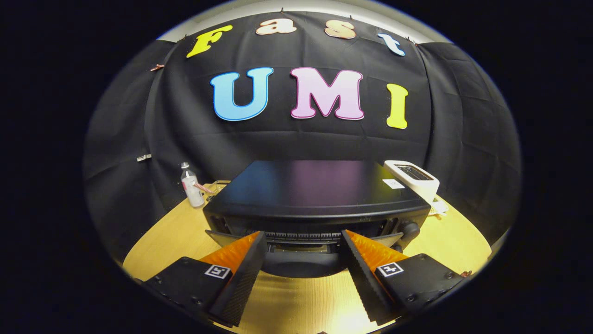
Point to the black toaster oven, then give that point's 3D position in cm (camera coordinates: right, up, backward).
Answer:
[315, 192], at (2.1, -3.1, -21.3)

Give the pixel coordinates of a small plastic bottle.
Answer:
[191,185]

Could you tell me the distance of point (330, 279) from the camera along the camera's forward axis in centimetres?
21.2

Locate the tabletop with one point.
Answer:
(297, 302)

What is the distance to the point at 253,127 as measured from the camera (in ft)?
2.15

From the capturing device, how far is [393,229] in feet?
0.57

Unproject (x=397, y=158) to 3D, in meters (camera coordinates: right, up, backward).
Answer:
(0.561, 0.094, -0.751)

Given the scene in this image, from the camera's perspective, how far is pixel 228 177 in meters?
0.72

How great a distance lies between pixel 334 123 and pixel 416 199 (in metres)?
0.59

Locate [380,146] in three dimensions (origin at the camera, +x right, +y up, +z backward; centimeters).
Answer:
(42.0, 16.0, -71.9)

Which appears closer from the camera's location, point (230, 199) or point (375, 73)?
point (230, 199)

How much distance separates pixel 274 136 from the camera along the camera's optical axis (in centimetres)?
67.7

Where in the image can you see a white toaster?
(412, 178)

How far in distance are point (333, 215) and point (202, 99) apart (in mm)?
830

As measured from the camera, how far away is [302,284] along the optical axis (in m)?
0.21

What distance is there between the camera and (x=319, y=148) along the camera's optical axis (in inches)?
27.82

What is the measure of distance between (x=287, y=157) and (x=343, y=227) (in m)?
0.58

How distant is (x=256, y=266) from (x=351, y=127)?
73.2 centimetres

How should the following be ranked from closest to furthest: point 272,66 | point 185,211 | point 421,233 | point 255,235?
point 255,235
point 421,233
point 185,211
point 272,66

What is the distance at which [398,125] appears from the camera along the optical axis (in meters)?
0.68

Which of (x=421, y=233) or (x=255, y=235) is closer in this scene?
(x=255, y=235)
